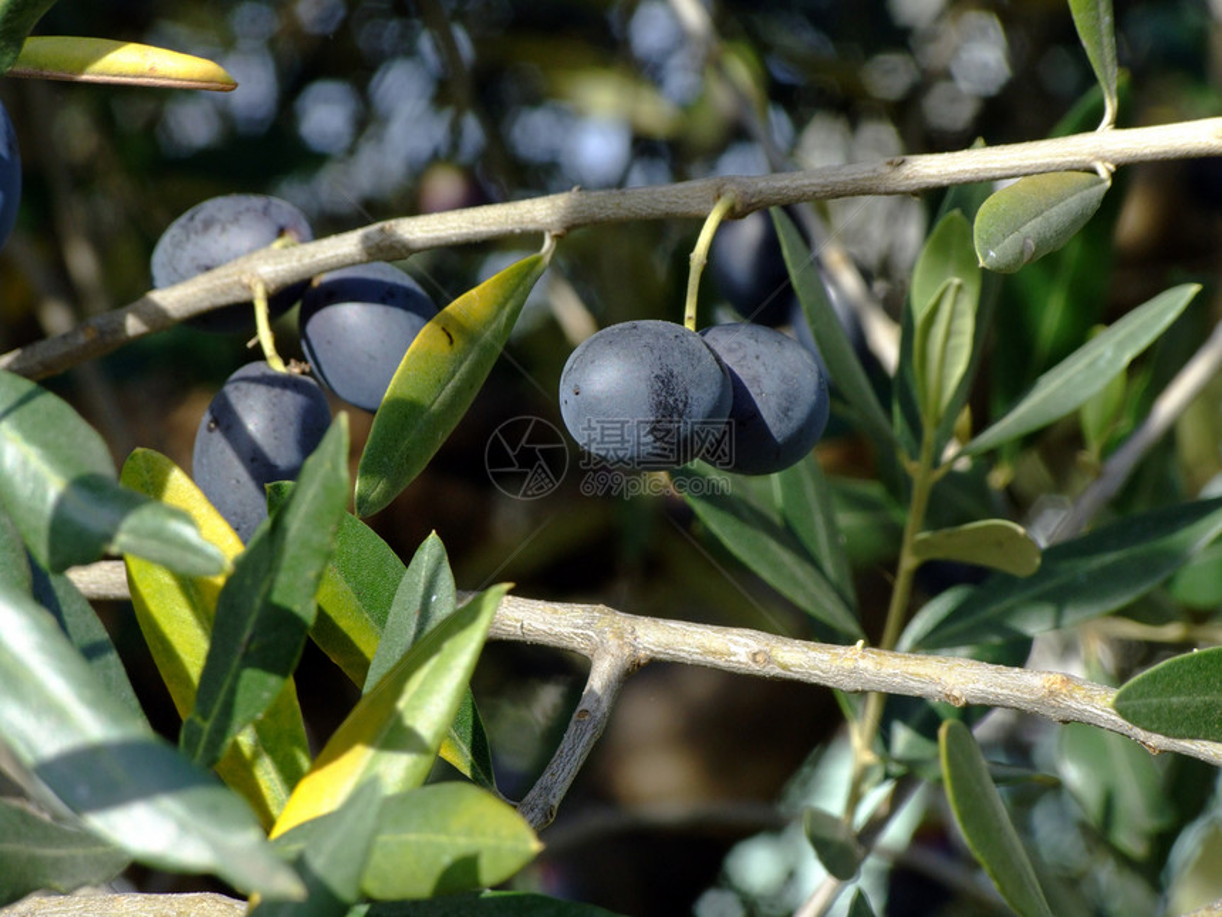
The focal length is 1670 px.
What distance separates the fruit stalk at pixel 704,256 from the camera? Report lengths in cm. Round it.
19cm
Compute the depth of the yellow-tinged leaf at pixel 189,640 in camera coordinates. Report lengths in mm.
184mm
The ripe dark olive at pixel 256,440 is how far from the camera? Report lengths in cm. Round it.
20cm
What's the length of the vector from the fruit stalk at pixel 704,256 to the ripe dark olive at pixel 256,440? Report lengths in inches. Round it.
2in
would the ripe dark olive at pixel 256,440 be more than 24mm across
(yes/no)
No
